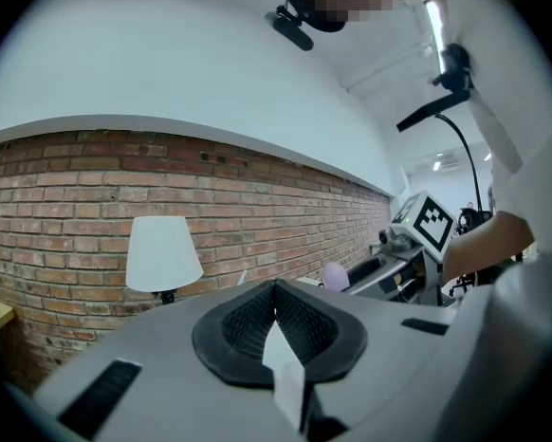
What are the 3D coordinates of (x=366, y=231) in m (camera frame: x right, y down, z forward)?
(1.041, 0.132, 1.491)

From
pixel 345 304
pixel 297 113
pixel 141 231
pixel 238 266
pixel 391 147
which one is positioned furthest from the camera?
pixel 391 147

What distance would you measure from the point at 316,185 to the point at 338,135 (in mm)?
486

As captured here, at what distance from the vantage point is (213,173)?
561 millimetres

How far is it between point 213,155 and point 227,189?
0.537ft

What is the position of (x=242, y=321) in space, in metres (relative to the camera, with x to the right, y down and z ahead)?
(-0.020, 0.060, 0.075)

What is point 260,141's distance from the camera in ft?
1.83

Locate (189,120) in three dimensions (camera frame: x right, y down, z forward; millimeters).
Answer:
(-290, -332, 372)

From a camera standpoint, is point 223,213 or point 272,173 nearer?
point 223,213

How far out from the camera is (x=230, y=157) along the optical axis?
0.60m

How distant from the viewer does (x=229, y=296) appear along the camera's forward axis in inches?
3.37

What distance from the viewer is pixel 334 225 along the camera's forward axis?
3.506 feet

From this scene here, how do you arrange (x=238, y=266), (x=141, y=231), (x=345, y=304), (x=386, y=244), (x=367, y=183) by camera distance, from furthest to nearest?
(x=367, y=183) > (x=238, y=266) > (x=141, y=231) > (x=386, y=244) > (x=345, y=304)

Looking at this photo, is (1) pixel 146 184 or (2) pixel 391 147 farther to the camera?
(2) pixel 391 147

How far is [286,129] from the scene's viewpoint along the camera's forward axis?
638mm

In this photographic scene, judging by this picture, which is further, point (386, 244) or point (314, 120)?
point (314, 120)

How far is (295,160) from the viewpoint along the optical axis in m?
0.77

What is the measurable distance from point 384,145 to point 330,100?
208.6cm

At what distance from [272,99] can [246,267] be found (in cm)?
84.5

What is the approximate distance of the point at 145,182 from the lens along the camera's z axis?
40.3 centimetres

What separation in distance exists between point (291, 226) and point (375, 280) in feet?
2.16

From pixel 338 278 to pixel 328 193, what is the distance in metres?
0.98

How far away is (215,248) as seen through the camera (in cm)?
55.3
